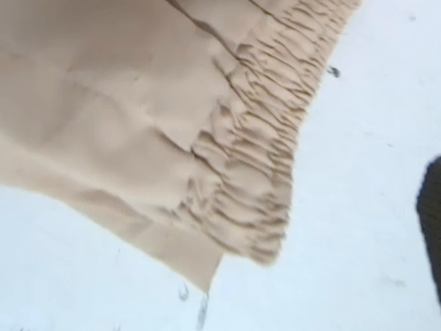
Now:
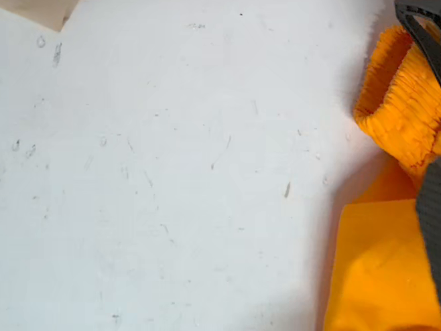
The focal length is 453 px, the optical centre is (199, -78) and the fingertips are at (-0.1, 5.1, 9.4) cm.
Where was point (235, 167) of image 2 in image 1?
out of view
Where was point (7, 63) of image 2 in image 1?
[139, 321]
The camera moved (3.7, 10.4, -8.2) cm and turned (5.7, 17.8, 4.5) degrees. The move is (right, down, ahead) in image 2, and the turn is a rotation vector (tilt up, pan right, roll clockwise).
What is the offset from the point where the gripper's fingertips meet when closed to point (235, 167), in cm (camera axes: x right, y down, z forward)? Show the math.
Match in image 1: out of view, so can't triangulate
Depth ≈ 26.8 cm
Right of the camera ≈ 2.1 cm
Down from the camera ≈ 13.6 cm
Offset = (right, down, depth) - fingertips = (2.1, 13.6, 26.8) - (-0.1, 5.1, 9.4) = (2.2, 8.5, 17.4) cm
If I closed now, would that point be between the fingertips? no
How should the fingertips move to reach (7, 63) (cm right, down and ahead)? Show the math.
Match in image 1: (139, 321)
Lens distortion: small
Corrected for the turn = (139, 321) rotated by (-5.7, -17.8, -4.5) degrees = (11, 463)
Disparity in y = 463 - 63 = 400 px
Pixels from centre = 463 - (-78) = 541 px
Depth = (focal length * move down - pixels from centre * move ahead) / disparity = (453 * 10.4 - 541 * (-8.2)) / 400 = (4711.2 - (-4436.2)) / 400 = 9147.4 / 400 = 22.9 cm
Right of the camera ≈ -9.7 cm
Down from the camera ≈ 6.7 cm
Offset = (right, down, depth) - fingertips = (-9.7, 6.7, 22.9) - (-0.1, 5.1, 9.4) = (-9.6, 1.6, 13.5) cm
If I closed now, would that point be between the fingertips? no
